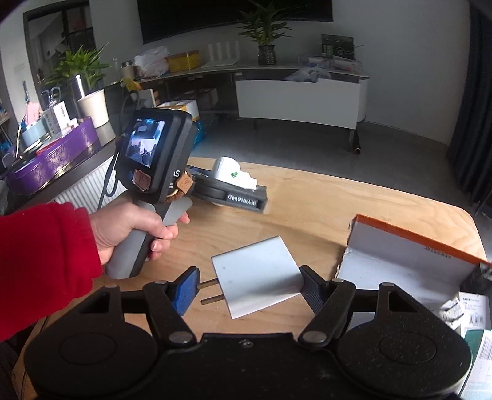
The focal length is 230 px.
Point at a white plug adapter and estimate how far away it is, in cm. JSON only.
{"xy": [256, 281], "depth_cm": 11.5}
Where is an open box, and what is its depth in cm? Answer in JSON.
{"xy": [409, 261], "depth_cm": 19.7}
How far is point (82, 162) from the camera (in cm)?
37.4
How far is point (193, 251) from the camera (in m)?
0.256
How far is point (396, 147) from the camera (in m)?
1.107
